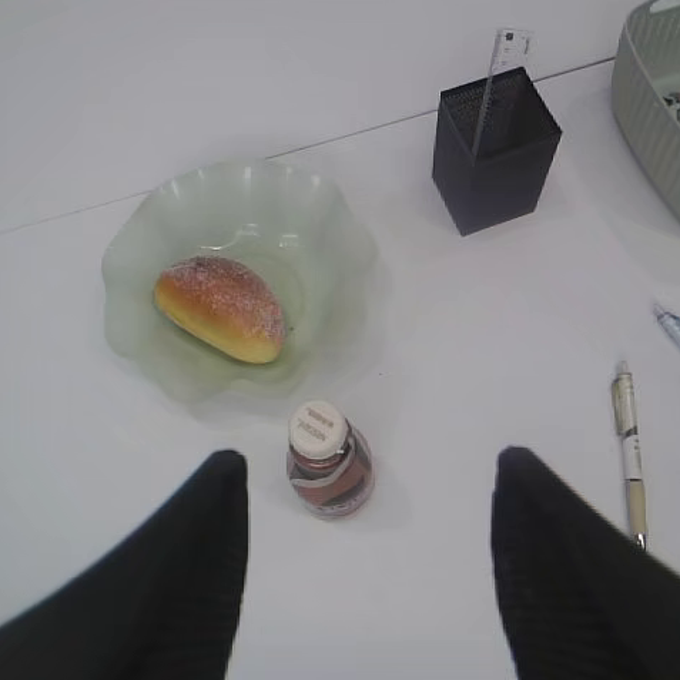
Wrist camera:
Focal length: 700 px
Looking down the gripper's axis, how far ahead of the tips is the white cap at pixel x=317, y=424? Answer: 23.6 centimetres
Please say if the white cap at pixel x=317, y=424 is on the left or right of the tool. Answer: left
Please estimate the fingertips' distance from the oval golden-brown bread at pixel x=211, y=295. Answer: 43.0 centimetres
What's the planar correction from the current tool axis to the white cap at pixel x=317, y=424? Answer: 2.6 centimetres left; 12.1 centimetres down
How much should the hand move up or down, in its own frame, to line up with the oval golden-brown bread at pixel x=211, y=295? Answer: 10.5 centimetres down
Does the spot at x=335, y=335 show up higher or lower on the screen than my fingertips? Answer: higher
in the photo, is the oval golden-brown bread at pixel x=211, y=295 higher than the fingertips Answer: yes
